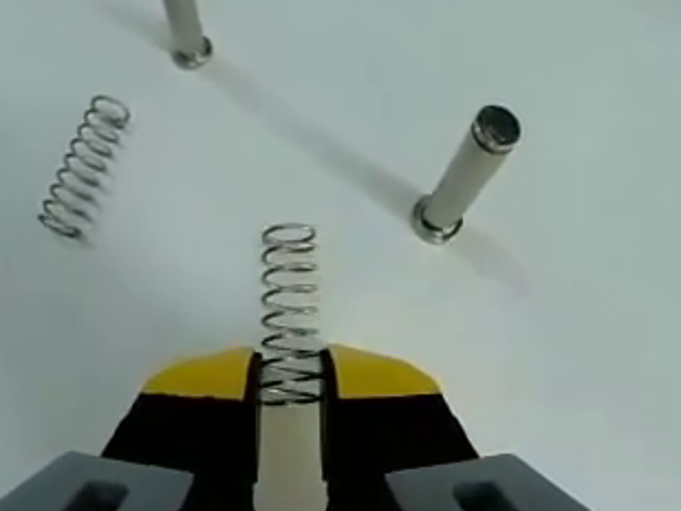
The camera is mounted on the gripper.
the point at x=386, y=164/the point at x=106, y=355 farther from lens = the point at x=386, y=164
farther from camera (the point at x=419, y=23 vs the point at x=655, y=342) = the point at x=419, y=23
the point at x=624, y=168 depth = 0.169 meters
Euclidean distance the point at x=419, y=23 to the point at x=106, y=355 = 0.180 meters
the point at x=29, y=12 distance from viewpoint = 0.174 meters
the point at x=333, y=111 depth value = 0.166 meters
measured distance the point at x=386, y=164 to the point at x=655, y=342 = 0.126 meters
